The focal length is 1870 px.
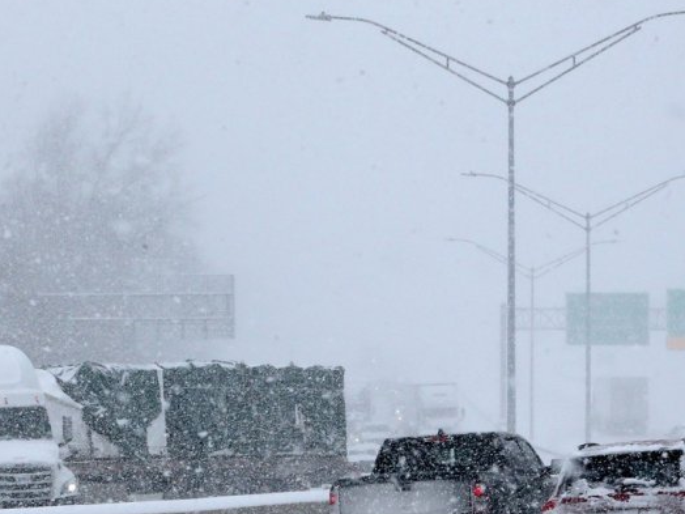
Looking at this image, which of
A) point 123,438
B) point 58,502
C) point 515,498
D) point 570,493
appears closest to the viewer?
point 570,493

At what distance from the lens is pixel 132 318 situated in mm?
76920

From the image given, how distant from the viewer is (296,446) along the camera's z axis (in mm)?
43080

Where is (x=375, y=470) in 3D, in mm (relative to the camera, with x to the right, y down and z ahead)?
(366, 2338, 20526)

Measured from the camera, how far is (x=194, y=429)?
4155 cm

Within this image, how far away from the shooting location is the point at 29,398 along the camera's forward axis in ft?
111

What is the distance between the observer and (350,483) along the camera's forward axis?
1948 centimetres

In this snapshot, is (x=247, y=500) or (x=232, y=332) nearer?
(x=247, y=500)

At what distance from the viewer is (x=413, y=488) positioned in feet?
63.1

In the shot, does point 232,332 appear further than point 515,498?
Yes

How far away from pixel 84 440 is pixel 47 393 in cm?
173

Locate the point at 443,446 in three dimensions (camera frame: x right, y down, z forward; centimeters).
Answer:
(110, 206, 2036)

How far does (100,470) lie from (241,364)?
6.24m

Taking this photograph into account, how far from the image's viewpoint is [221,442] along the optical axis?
41.7 metres

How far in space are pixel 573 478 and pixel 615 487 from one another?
497 millimetres

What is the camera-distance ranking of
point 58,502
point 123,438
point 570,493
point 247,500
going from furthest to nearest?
point 123,438, point 58,502, point 247,500, point 570,493

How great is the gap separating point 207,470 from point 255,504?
57.1 feet

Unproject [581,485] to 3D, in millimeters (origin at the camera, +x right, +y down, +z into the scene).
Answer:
(2145, 2057, 16822)

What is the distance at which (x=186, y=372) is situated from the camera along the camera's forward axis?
1654 inches

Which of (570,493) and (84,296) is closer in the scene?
(570,493)

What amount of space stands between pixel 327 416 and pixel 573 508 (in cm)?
2753

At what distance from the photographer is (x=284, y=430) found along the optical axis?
43.1 metres

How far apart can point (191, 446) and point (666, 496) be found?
1014 inches
